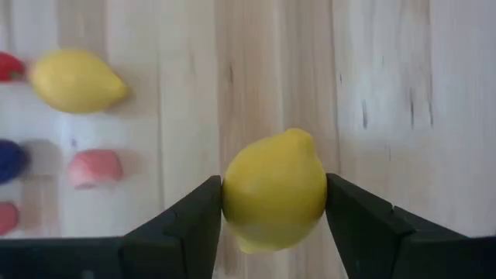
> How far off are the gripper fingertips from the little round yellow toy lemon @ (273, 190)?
2.0 centimetres.
